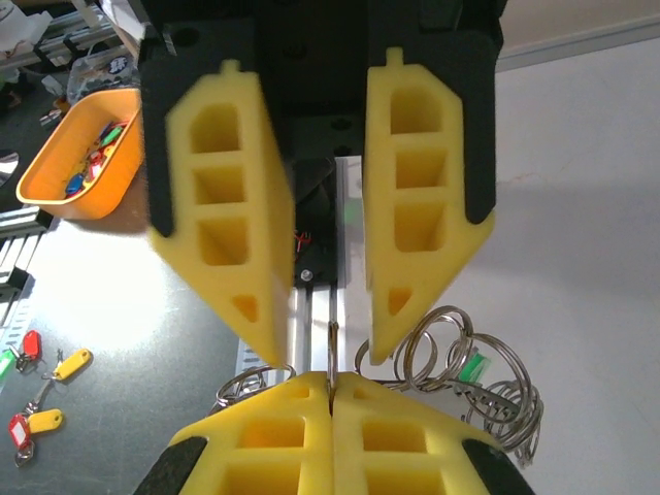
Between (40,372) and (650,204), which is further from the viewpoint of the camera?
(40,372)

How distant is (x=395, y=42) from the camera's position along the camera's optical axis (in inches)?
3.32

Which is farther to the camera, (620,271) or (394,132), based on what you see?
(620,271)

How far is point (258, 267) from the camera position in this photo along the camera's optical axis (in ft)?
0.28

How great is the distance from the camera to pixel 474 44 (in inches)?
3.29

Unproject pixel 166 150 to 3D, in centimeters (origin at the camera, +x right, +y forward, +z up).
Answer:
(-3.4, 8.5, 2.1)

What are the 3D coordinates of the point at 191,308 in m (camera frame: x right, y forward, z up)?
(-0.172, 0.510, -0.077)

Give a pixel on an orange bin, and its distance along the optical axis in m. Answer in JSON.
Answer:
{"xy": [57, 180], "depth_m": 0.680}

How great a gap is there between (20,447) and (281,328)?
553 mm

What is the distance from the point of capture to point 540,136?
505mm

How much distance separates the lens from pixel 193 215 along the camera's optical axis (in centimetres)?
8.4

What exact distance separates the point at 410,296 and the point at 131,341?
20.17 inches

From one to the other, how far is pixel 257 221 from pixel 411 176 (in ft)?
0.12

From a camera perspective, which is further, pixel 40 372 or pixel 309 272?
pixel 40 372

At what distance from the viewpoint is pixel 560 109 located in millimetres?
518

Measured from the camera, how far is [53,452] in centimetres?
46.0

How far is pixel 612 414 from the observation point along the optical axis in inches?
13.50
